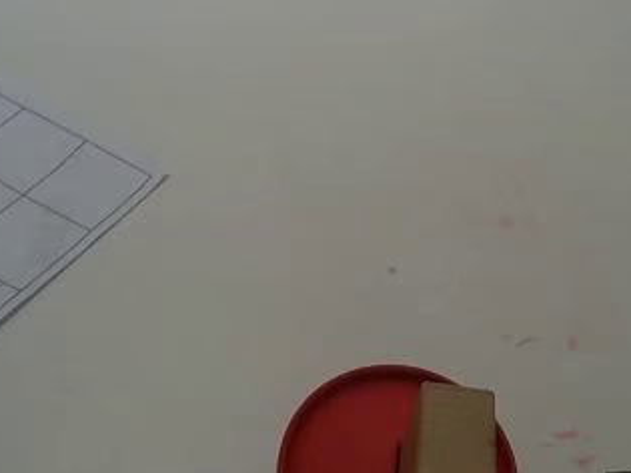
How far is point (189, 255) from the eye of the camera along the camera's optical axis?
260 millimetres

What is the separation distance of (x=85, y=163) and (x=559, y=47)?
193 mm

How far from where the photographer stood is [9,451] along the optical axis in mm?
222

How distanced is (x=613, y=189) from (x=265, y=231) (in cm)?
13.2

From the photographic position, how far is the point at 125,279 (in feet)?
0.830

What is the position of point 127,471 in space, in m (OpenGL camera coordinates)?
(-0.051, -0.065, -0.221)

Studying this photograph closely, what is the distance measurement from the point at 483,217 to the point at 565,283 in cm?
3.7

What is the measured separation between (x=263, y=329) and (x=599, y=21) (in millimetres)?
205

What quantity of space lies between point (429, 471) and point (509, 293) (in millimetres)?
106

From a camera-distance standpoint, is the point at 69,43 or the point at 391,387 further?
the point at 69,43

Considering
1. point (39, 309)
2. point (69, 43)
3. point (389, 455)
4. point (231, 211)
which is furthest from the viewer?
point (69, 43)

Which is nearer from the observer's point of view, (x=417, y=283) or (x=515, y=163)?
(x=417, y=283)

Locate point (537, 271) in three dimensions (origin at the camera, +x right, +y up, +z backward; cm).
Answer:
(7.8, -1.2, -26.8)

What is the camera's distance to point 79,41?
0.995ft

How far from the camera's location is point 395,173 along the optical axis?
285mm

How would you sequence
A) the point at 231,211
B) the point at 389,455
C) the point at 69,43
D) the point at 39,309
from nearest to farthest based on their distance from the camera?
the point at 389,455 → the point at 39,309 → the point at 231,211 → the point at 69,43

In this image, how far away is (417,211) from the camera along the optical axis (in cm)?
27.7

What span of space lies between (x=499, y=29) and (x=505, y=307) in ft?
0.427

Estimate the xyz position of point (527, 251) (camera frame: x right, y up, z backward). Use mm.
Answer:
(75, -5, -272)

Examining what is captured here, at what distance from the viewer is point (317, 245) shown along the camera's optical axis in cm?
26.6

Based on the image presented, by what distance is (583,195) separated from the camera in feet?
0.942

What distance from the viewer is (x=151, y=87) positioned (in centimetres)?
29.5

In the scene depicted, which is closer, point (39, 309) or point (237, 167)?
point (39, 309)
